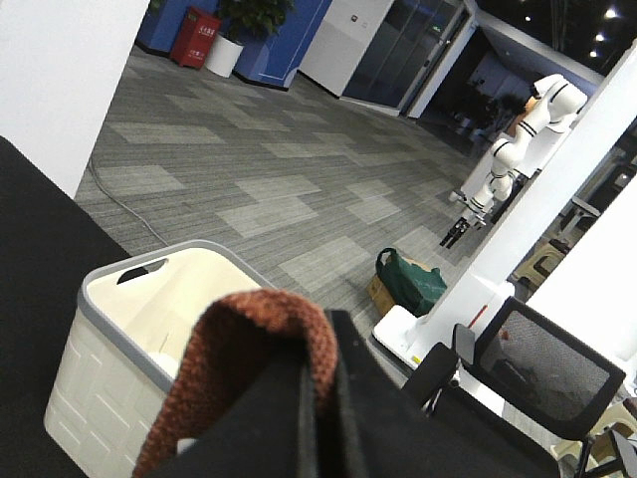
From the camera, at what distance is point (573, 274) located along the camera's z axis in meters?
1.948

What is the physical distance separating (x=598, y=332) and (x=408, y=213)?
2.548 m

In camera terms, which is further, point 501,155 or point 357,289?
point 357,289

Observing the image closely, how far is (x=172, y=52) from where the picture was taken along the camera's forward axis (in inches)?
181.50

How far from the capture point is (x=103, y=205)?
90.90 inches

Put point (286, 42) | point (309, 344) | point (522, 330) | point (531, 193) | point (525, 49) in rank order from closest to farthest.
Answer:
point (309, 344)
point (522, 330)
point (531, 193)
point (286, 42)
point (525, 49)

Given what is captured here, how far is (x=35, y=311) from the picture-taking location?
2.373 feet

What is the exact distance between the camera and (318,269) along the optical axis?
9.229ft

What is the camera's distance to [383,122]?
691.8 cm

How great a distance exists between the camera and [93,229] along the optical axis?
3.094 ft

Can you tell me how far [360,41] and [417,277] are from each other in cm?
438.8

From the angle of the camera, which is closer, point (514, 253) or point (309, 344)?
point (309, 344)

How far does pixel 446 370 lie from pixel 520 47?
254.13 inches

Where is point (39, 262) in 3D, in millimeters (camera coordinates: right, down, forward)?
(-451, 74, 807)

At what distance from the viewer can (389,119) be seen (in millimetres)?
7222

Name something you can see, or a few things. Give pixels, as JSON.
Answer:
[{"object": "towel", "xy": [265, 328]}]

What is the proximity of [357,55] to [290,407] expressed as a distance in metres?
6.635

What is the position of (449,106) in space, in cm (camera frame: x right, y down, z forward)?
(195.0, -163.2, 724.4)
